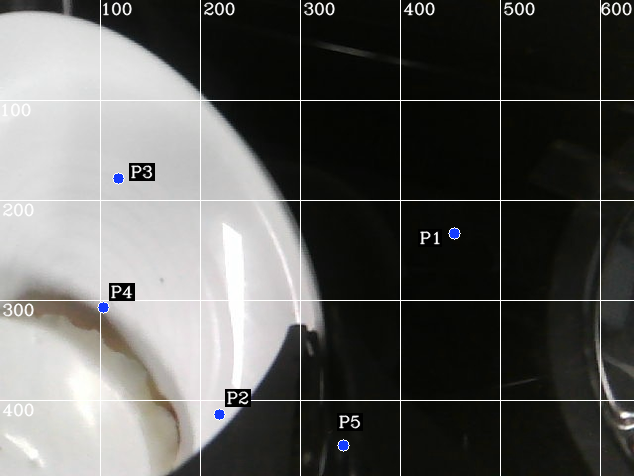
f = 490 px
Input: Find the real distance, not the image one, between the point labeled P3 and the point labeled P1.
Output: Looks like 139 millimetres.
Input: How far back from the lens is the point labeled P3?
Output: 140 millimetres.
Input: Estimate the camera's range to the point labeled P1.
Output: I'd estimate 213 millimetres.
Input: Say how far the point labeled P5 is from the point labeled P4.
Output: Roughly 92 millimetres in a straight line.
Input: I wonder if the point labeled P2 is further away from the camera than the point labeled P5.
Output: Yep
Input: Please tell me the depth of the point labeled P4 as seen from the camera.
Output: It's 144 millimetres away.
